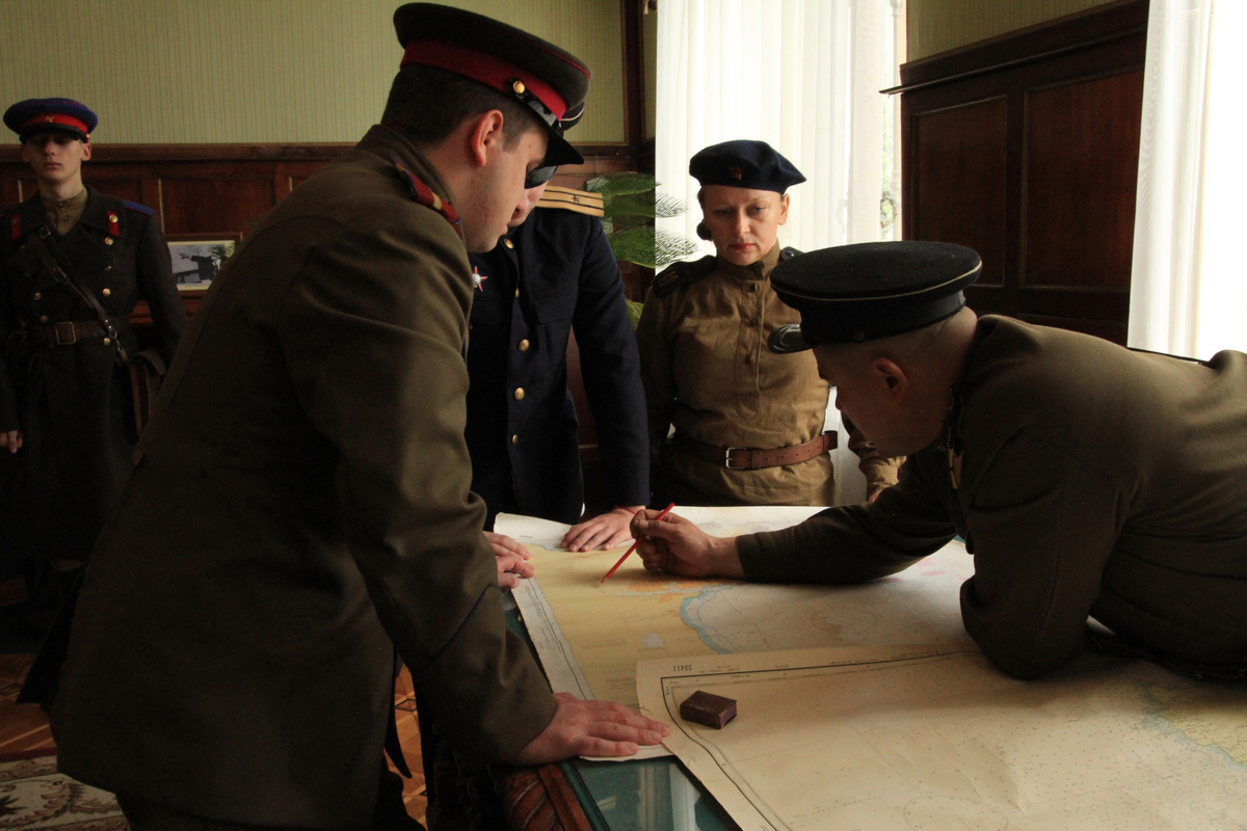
Depth check: which is nearer the camera, the woman in military uniform seen at (732, 355) or the black peaked cap seen at (871, 291)? black peaked cap
At what distance from the camera does the surface at (880, 321) appear? Use centimeters. Number only. 158
Looking at this photo, would you say the large paper map seen at (712, 612) is nearer to the camera than the surface at (633, 426)? Return a boolean. true
Compared with the surface at (687, 473), is the surface at (330, 306) closer to the camera? Return a boolean. true
The black peaked cap seen at (871, 291) from the woman in military uniform seen at (732, 355), distance? Use centimeters. Number only. 112
Distance between the large paper map seen at (712, 612) and the surface at (880, 321) please
Use centimeters. Number only. 44
